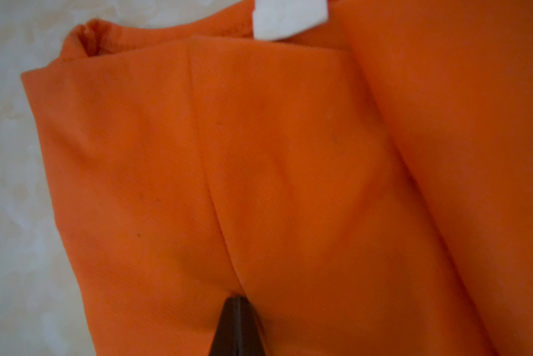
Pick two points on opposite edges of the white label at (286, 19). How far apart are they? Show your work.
Actual span ≈ 2.8 cm
Edge pixels: (252, 19), (328, 19)
Span in pixels = 328 - 252 = 76 px
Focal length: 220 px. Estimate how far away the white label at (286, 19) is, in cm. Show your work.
Distance = focal length × actual span / span in pixels = 220 × 2.8 / 76 = 8.1 cm
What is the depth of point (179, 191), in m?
0.095
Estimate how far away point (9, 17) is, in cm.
11.9
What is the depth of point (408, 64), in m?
0.069
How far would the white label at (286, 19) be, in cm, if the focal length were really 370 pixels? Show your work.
Distance = focal length × actual span / span in pixels = 370 × 2.8 / 76 = 13.6 cm
